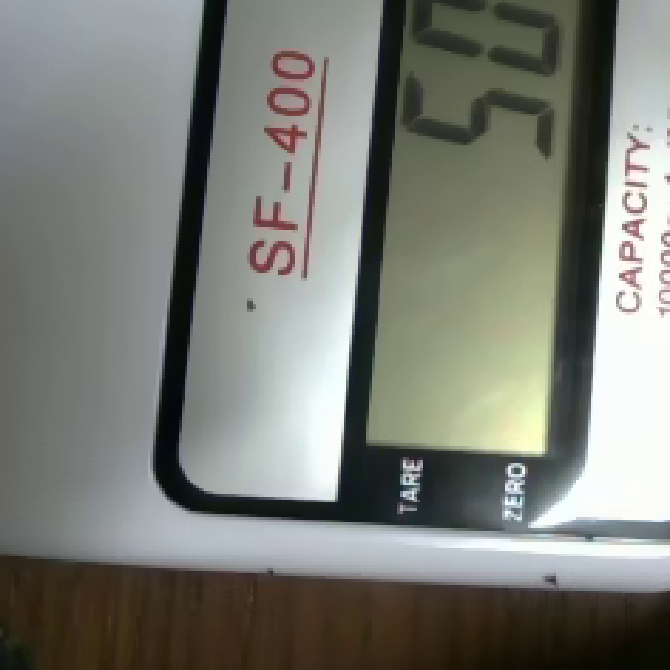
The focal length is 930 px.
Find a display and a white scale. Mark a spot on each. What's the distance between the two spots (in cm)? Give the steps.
Display: at (492, 46), depth ≈ 9.7 cm
White scale: at (168, 185), depth ≈ 9.0 cm
Difference in the image plane ≈ 3.6 cm
Depth difference = 9.7 - 9.0 = 0.7 cm
Straight-line distance = √(difference in the image plane² + depth difference²) = √(3.6² + 0.7²) = 3.7 cm
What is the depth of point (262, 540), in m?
0.088
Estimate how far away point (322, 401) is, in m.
0.091
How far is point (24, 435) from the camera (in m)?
0.085
